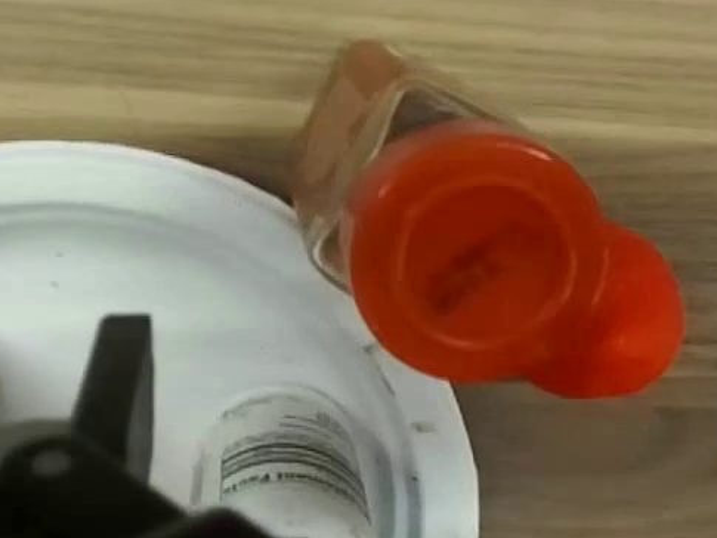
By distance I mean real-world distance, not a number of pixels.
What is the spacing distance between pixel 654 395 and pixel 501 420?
0.043 metres

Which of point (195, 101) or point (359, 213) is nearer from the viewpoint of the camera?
point (359, 213)

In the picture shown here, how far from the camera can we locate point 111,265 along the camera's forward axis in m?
0.282

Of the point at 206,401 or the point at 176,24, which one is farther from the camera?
the point at 206,401

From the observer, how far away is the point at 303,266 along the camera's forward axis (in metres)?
0.272

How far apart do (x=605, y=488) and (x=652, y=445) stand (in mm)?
18

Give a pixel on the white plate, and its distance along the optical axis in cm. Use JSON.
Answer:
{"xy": [90, 244], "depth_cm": 27.7}

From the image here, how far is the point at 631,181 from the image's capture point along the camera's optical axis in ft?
0.975

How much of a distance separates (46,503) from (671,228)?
0.230 meters

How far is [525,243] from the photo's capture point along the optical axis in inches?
7.24

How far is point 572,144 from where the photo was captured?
0.958ft

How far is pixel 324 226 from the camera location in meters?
0.206

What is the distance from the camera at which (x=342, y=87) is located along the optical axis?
0.815 ft

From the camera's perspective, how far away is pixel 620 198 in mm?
299

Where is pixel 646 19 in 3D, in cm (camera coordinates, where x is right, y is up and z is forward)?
(7.3, 6.4, 28.4)

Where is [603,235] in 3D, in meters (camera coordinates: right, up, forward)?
(0.040, 0.006, 0.186)

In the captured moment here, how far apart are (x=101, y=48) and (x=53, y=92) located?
1.7cm

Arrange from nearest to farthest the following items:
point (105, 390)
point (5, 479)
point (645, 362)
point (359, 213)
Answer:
1. point (5, 479)
2. point (105, 390)
3. point (359, 213)
4. point (645, 362)
